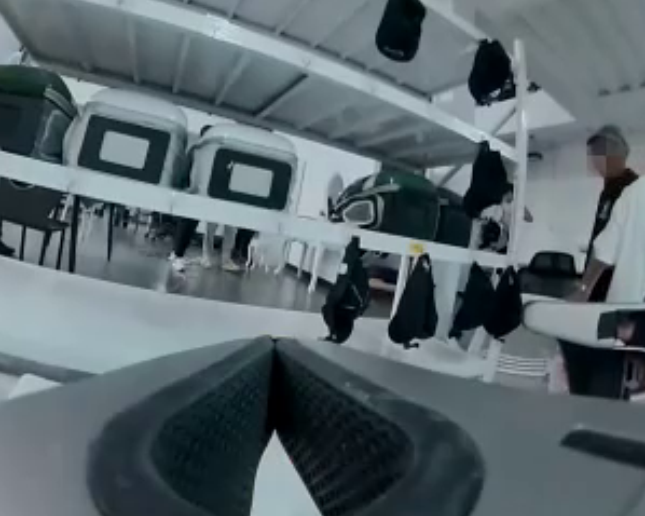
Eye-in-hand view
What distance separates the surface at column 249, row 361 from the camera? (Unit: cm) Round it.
10

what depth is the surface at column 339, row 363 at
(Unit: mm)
104

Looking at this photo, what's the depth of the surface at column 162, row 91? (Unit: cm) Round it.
105

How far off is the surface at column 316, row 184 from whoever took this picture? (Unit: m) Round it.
4.57

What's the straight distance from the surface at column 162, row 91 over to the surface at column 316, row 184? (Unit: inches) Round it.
141

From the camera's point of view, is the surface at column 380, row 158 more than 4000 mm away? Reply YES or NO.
NO

